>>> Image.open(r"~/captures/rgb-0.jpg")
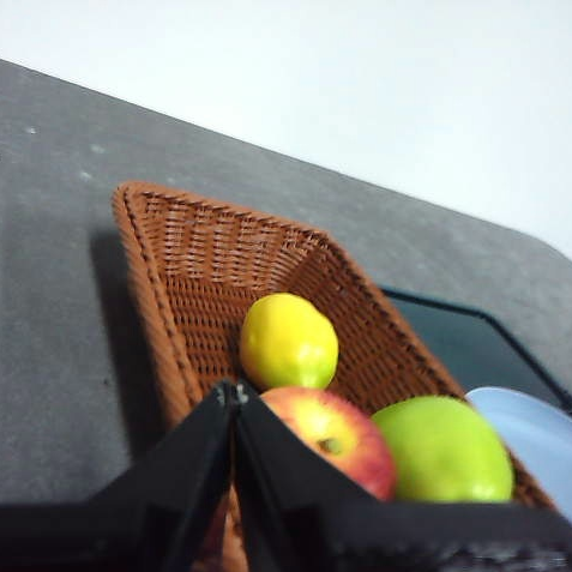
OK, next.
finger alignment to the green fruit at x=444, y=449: Right 4 inches, then down 3 inches
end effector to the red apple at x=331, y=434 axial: 3 inches
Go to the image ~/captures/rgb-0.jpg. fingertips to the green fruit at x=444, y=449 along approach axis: 4 inches
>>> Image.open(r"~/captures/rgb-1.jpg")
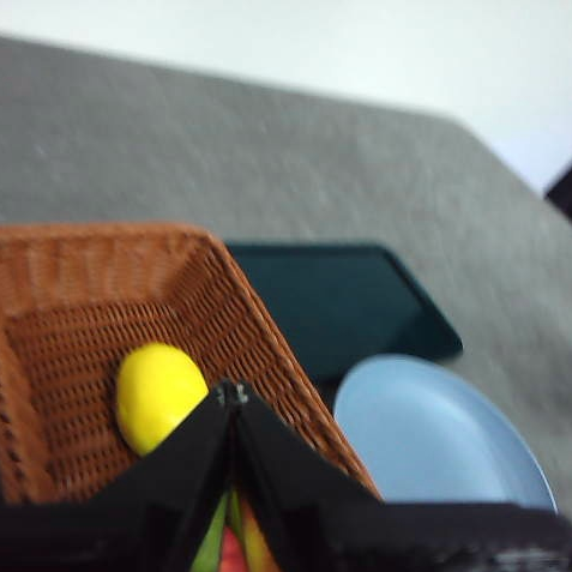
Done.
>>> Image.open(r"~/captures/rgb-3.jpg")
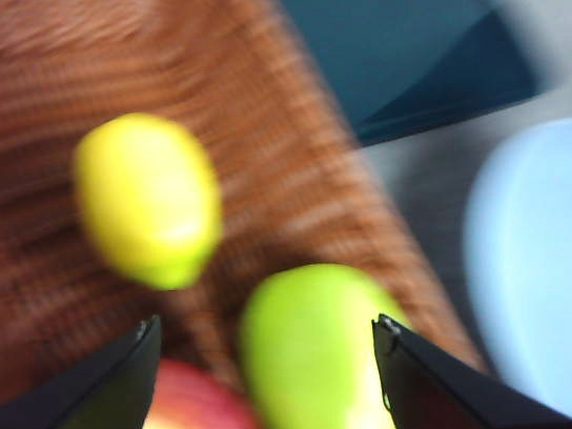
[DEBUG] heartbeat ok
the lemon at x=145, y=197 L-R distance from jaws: Left 2 inches
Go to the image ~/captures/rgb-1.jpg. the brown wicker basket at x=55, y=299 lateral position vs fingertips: Left 5 inches
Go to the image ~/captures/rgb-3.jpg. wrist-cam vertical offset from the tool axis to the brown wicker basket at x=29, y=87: Up 2 inches
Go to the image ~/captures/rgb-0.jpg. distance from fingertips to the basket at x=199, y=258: 11 inches
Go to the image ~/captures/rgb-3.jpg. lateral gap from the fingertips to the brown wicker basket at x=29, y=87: Left 5 inches
